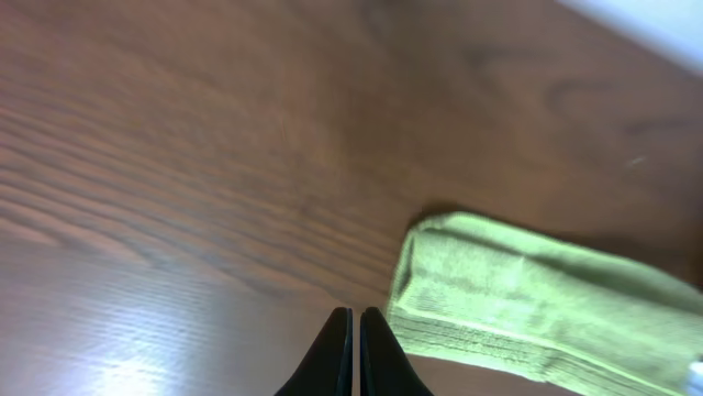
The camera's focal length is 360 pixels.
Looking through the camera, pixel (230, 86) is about 274 mm away.
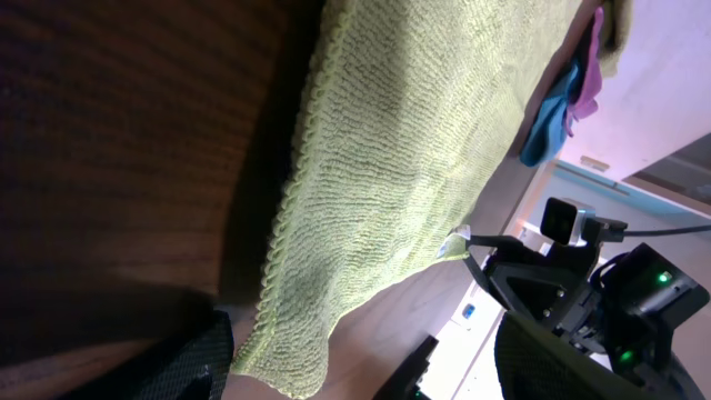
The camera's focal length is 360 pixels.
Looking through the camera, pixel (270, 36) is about 68 mm away.
